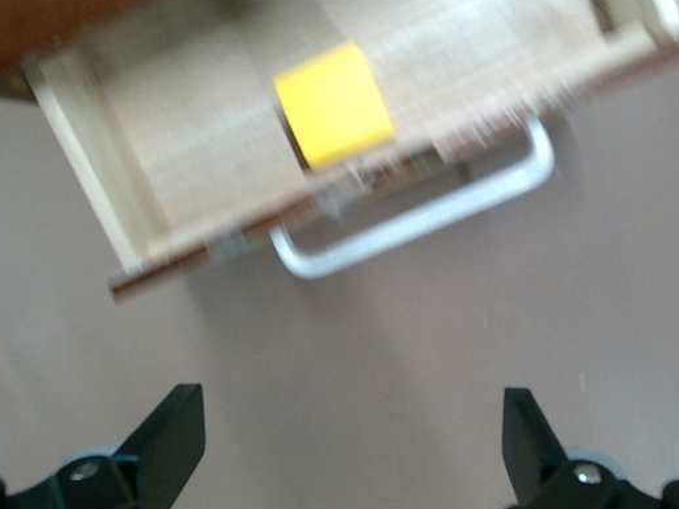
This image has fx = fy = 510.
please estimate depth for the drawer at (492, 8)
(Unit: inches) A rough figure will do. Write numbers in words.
Twelve inches.
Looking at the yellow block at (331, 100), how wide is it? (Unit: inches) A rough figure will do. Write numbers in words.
Two inches.
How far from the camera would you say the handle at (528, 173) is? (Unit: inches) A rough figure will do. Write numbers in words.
Eleven inches.
